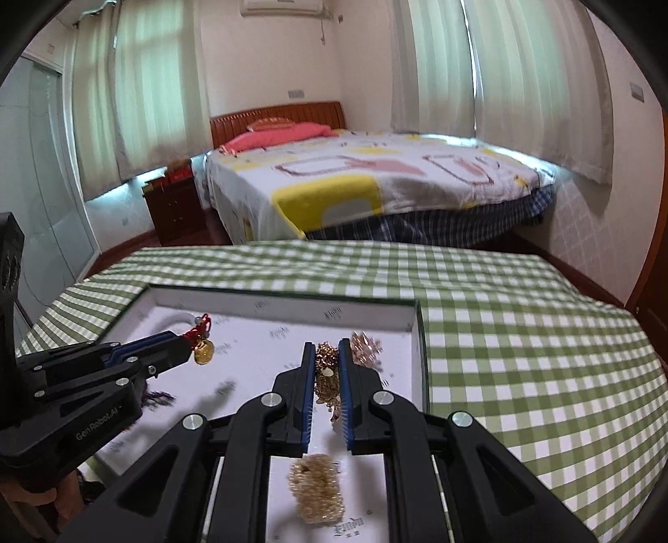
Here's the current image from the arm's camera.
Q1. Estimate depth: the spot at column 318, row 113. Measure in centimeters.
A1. 222.2 centimeters

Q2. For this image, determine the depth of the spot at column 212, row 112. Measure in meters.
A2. 1.792 meters

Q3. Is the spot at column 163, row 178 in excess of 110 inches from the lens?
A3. no

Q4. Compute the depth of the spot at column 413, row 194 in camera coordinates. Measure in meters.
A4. 0.527 meters

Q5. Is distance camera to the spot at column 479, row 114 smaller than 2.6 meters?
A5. yes

